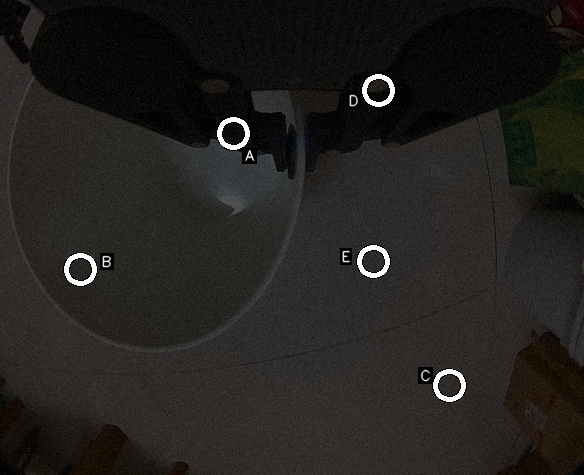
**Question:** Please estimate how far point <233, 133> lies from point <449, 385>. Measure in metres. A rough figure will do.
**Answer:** 0.66 m.

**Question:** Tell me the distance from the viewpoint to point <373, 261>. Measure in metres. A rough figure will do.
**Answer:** 0.40 m.

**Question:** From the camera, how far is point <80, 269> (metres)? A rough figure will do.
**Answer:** 0.16 m.

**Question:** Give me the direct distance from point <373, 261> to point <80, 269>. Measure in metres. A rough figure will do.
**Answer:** 0.38 m.

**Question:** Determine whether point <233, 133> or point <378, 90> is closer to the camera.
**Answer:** Point <378, 90>.

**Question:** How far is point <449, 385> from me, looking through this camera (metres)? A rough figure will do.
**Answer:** 0.46 m.

